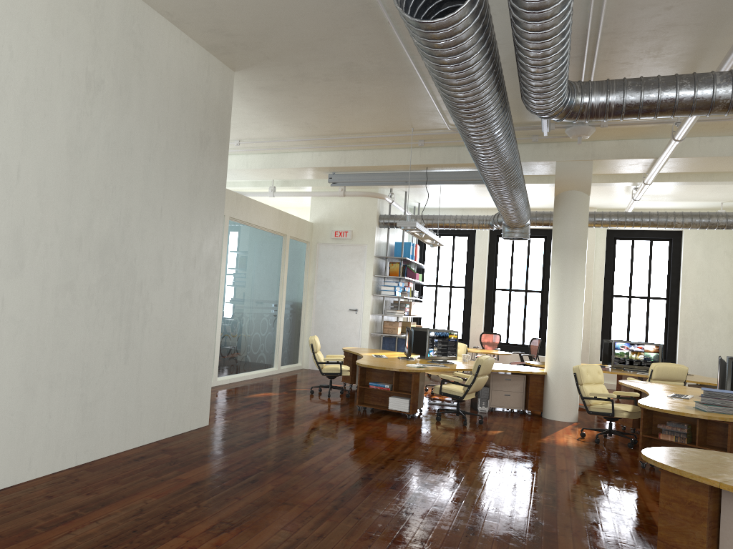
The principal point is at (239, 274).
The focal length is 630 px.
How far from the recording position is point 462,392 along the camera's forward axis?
912cm

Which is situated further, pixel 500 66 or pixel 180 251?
pixel 180 251

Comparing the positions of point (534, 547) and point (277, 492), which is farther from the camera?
point (277, 492)

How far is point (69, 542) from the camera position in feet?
13.1

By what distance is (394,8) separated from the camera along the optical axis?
6.00 metres

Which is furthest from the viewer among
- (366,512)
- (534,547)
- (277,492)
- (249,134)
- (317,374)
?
(317,374)

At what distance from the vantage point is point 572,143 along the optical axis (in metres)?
10.0

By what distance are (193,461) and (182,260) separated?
2.21 m

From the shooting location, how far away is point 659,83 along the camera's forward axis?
17.1 ft

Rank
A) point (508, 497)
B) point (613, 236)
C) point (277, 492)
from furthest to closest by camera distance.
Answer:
point (613, 236)
point (508, 497)
point (277, 492)

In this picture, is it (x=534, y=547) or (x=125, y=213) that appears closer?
(x=534, y=547)

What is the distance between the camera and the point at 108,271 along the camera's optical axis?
5948mm

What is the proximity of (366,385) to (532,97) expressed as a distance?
18.7ft

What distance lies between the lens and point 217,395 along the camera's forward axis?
33.4ft

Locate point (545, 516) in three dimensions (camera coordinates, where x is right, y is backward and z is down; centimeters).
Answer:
(250, -520, 199)

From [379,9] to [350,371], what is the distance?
25.2ft

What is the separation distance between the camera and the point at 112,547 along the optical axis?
3.96 metres

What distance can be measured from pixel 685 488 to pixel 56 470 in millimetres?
4643

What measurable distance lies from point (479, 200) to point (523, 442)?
8.99m

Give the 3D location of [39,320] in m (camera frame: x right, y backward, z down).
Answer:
(-1.63, -5.18, 0.38)

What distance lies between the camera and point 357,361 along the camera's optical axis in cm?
988

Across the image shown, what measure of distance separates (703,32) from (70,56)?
588 cm

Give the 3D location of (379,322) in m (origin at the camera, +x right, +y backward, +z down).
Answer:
(3.40, -15.40, 1.17)
